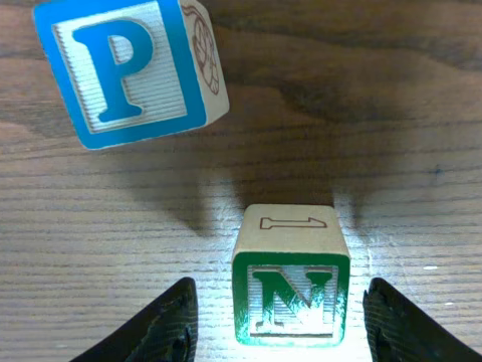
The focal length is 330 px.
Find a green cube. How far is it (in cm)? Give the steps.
Position in the image: (290, 264)
Edge pixels: (233, 274), (348, 277)
Apparent size = sqrt((348 - 233)^2 + (277 - 274)^2) = 115 px
True size: about 2.9 cm
Depth = focal length * true size / apparent size = 330 * 2.9 / 115 = 8.3 cm
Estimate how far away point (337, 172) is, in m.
0.104
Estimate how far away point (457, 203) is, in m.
0.107
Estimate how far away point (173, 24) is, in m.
0.064
